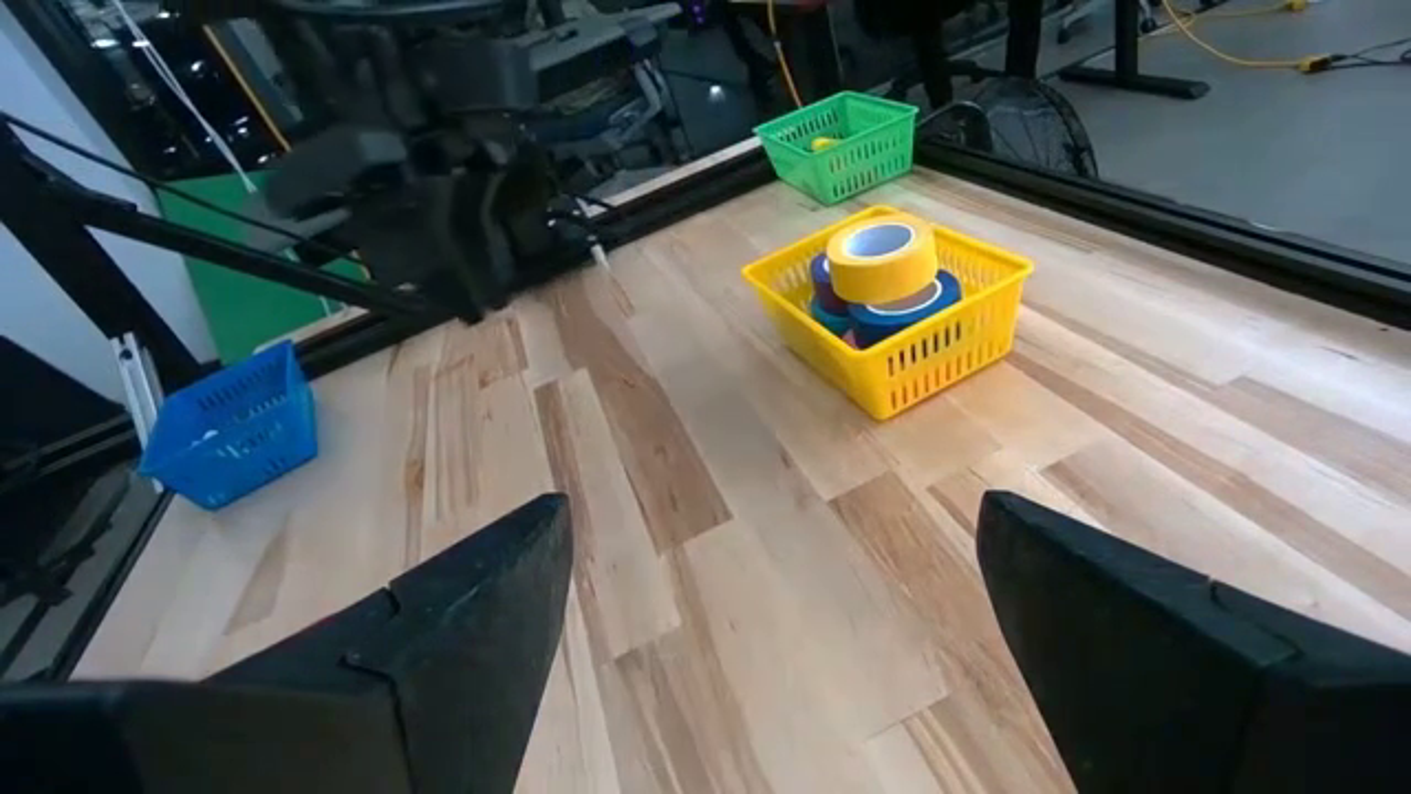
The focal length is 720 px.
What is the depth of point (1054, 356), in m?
0.395
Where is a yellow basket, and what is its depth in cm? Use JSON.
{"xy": [894, 373], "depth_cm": 37.2}
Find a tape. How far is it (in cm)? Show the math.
Location: (885, 245)
Endpoints: (829, 268), (934, 250)
Span in pixels = sqrt((934 - 829)^2 + (268 - 250)^2) = 107 px
True span ≈ 5.7 cm
Distance from the camera = focal length * true span / span in pixels = 720 * 5.7 / 107 = 38.4 cm
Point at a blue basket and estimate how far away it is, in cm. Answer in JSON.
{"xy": [237, 431], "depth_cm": 53.8}
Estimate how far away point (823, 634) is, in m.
0.298
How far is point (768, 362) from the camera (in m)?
0.479
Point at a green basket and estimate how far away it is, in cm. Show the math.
Location: (849, 109)
Endpoints: (777, 173), (913, 116)
Span in pixels = sqrt((913 - 777)^2 + (173 - 116)^2) = 147 px
True span ≈ 14.6 cm
Distance from the camera = focal length * true span / span in pixels = 720 * 14.6 / 147 = 71.5 cm
